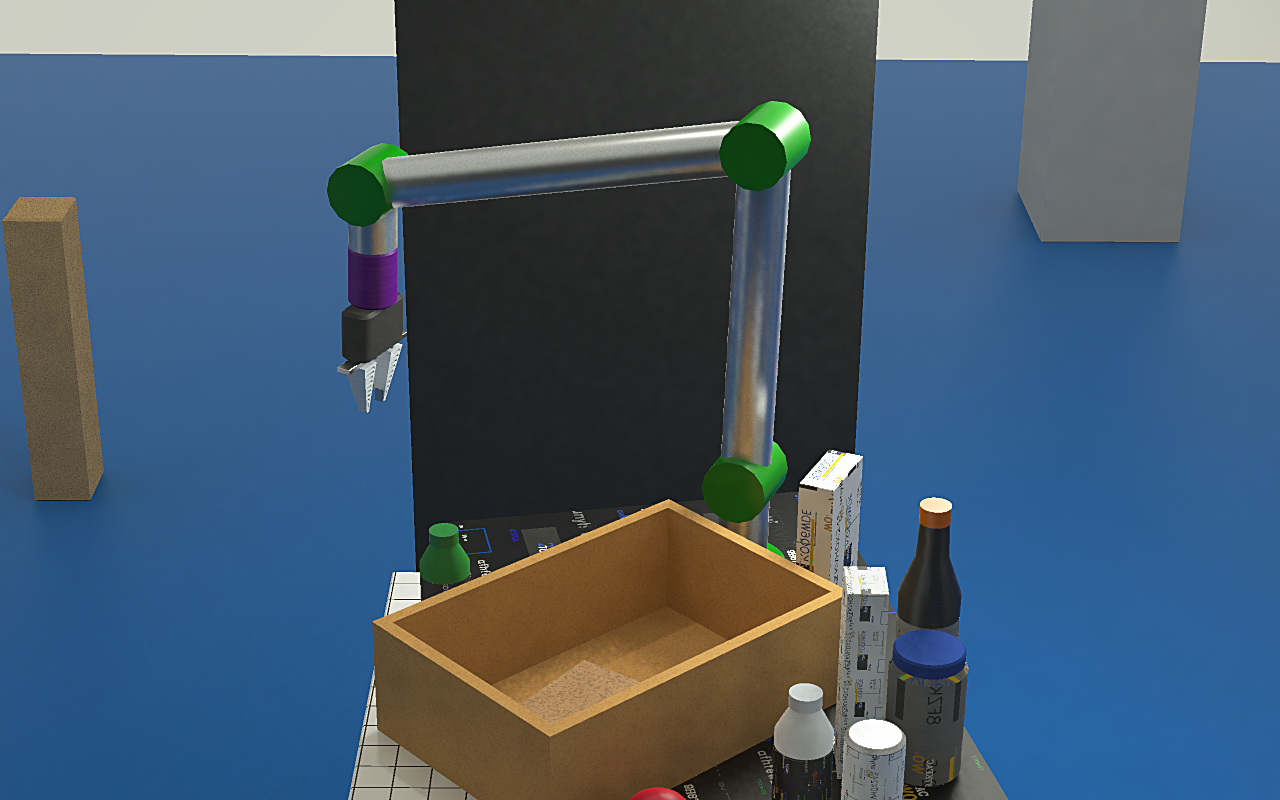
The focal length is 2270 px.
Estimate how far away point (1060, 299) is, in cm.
501.7
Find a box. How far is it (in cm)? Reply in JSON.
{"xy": [860, 651], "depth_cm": 205.8}
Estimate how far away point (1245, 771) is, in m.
3.355
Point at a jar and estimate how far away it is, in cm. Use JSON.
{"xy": [928, 704], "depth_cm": 206.0}
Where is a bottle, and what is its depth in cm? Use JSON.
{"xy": [803, 748], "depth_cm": 200.1}
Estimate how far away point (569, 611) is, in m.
2.299
